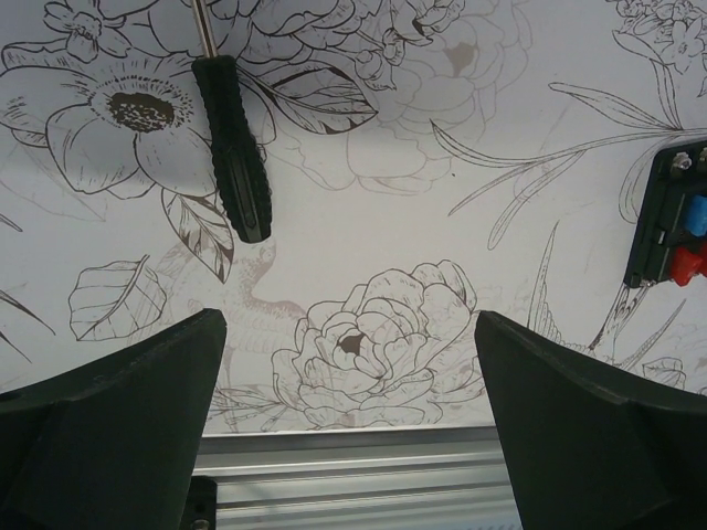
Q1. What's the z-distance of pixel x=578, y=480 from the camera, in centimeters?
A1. 8.2 centimeters

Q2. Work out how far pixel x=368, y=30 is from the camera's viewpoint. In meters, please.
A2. 0.167 meters

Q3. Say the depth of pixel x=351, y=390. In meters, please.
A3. 0.266 meters

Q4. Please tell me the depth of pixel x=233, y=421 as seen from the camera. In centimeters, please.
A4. 26.1 centimeters

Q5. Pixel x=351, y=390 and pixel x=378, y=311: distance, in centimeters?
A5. 6.0 centimeters

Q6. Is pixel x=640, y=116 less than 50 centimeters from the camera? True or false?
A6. True

